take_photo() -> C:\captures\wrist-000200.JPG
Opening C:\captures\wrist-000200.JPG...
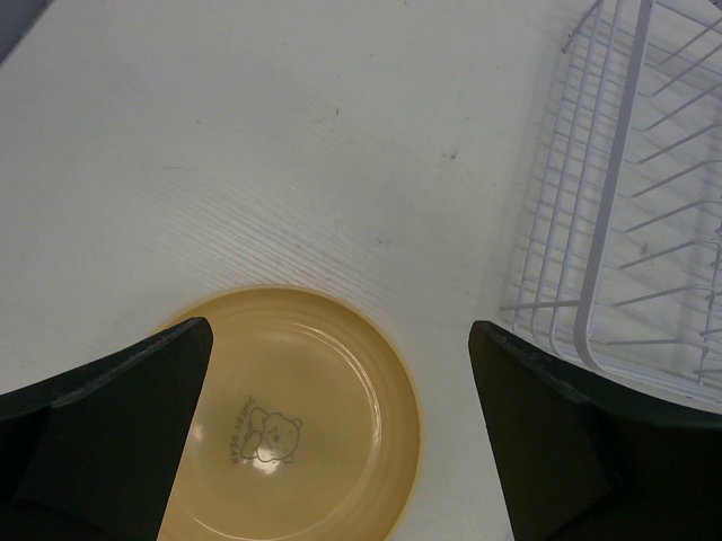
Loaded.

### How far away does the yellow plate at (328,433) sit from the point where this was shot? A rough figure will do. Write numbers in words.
two hundred ninety-nine millimetres

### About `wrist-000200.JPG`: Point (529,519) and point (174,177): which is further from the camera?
point (174,177)

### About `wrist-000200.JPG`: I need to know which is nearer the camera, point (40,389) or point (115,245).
point (40,389)

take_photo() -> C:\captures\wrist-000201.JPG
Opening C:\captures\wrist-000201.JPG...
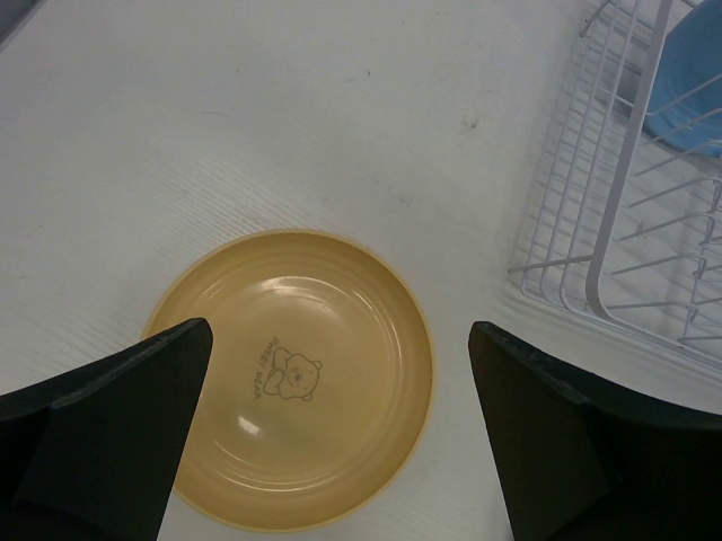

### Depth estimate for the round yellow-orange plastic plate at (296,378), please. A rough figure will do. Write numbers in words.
three hundred ten millimetres

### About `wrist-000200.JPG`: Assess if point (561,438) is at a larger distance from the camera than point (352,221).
no

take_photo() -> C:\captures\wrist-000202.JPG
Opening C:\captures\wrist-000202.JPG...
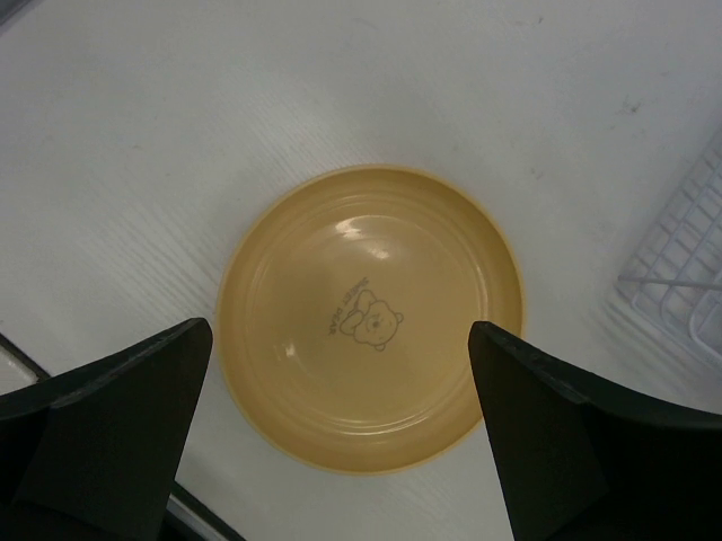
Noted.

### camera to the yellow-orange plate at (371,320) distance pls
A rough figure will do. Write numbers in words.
two hundred ninety-six millimetres

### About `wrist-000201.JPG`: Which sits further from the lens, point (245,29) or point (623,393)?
point (245,29)

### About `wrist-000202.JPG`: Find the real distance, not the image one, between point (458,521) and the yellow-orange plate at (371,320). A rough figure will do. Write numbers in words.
one hundred seventy-one millimetres

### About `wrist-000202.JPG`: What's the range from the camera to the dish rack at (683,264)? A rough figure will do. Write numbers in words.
three hundred thirty-five millimetres

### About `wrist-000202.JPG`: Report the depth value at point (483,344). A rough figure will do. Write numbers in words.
one hundred thirty-six millimetres

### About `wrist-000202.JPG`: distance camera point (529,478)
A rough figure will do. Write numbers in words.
one hundred millimetres

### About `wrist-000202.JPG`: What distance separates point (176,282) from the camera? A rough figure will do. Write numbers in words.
two hundred seventy-five millimetres

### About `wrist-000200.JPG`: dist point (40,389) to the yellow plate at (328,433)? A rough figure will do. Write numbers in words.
two hundred thirty-three millimetres

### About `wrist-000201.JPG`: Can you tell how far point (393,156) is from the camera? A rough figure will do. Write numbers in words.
three hundred forty-one millimetres

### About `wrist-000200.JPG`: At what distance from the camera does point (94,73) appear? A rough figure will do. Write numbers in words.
two hundred ninety-three millimetres

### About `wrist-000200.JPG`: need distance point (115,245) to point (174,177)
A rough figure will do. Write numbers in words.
fifty-nine millimetres

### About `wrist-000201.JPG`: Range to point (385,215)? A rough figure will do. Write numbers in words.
three hundred thirty-seven millimetres

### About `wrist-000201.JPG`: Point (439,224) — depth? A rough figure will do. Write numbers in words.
three hundred forty-eight millimetres

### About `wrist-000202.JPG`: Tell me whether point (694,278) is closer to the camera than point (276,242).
no

